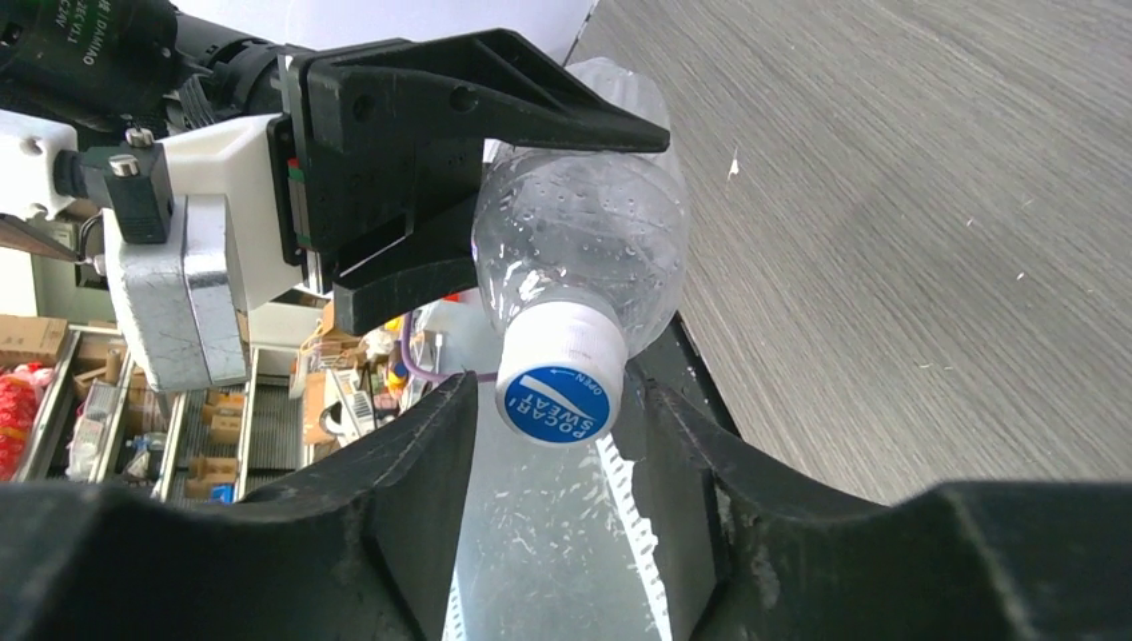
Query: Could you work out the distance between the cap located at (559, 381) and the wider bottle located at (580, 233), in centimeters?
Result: I get 4.8 centimeters.
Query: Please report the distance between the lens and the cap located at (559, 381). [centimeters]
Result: 12.5 centimeters, roughly.
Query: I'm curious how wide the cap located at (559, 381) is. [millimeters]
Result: Maybe 27 millimeters.
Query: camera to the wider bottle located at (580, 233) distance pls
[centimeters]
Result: The depth is 15.6 centimeters.
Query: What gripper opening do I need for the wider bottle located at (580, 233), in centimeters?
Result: My estimate is 5.8 centimeters.
